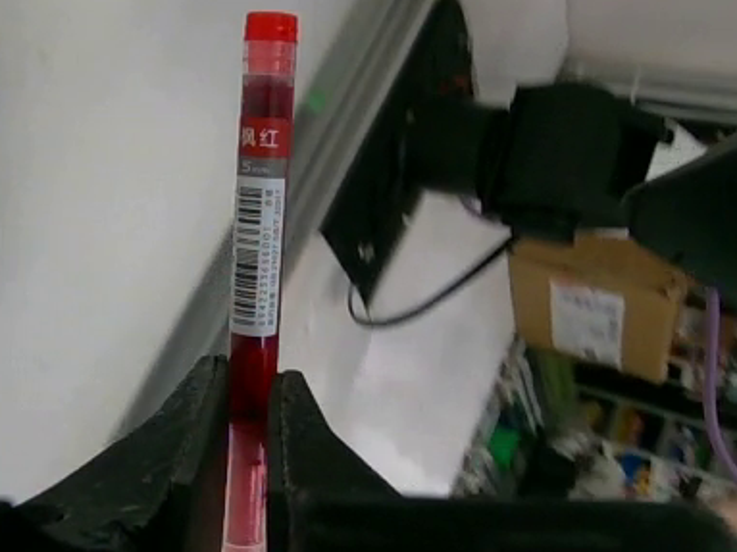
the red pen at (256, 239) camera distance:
12.6 centimeters.
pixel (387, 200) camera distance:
50.2 centimeters.
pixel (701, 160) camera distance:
20.2 centimeters.
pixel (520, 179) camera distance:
43.5 centimeters.
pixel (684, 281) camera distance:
74.0 centimeters.
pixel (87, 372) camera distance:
30.6 centimeters.
